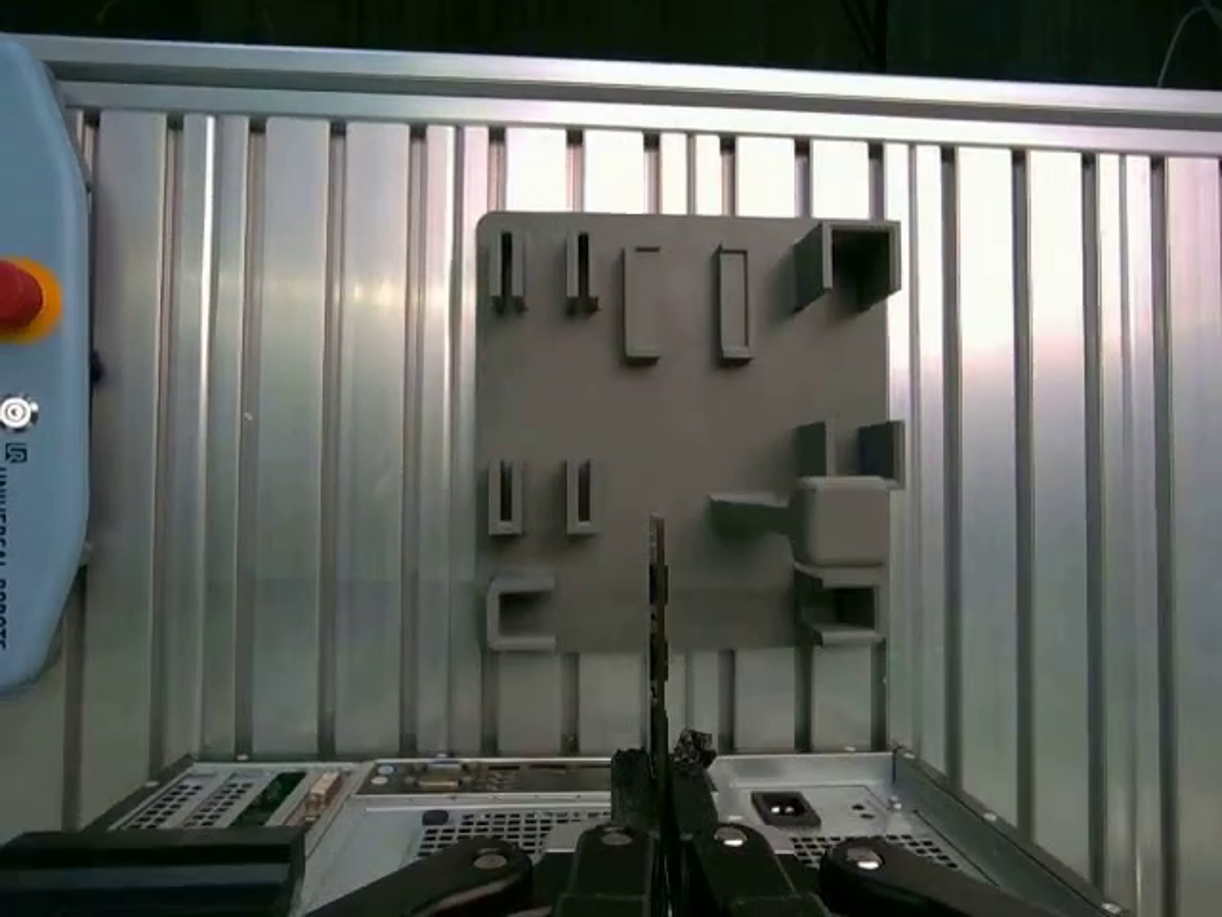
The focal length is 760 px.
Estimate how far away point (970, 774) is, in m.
0.388
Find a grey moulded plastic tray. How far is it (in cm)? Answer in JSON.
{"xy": [688, 409], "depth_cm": 37.6}
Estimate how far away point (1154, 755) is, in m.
0.395
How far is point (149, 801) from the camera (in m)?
0.308
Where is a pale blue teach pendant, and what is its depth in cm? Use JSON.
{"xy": [39, 383], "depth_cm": 32.8}
